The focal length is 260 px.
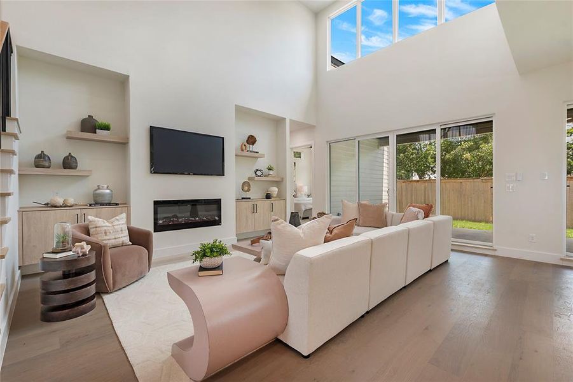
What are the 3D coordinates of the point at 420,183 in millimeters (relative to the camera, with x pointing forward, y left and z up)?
(5164, -2637, 144)

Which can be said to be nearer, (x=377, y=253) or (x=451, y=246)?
(x=377, y=253)

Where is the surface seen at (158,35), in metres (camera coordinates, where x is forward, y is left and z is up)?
(4.26, 2.08, 2.51)

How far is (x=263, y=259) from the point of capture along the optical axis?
7.04ft

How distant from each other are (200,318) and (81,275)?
1.65m

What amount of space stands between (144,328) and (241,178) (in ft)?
13.4

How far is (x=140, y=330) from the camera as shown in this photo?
201cm

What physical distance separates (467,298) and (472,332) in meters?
0.69

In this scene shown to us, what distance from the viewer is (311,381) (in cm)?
146

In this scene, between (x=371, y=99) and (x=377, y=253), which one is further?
(x=371, y=99)

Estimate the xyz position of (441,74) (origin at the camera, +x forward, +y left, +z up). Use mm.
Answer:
(4863, -2872, 2148)

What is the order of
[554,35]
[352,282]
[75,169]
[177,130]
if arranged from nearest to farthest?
[352,282] < [554,35] < [75,169] < [177,130]

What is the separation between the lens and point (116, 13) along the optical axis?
152 inches

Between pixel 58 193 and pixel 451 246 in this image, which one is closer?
pixel 58 193

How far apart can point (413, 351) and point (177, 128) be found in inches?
174

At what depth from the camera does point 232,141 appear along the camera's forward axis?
5.18m

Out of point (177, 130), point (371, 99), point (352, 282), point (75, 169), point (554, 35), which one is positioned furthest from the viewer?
point (371, 99)

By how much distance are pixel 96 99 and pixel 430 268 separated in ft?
17.5

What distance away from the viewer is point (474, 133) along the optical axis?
458 cm

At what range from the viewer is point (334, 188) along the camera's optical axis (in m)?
6.75

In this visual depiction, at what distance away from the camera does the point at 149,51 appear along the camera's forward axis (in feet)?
13.7

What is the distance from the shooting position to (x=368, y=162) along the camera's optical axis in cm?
603

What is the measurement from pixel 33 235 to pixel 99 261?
1.28 metres
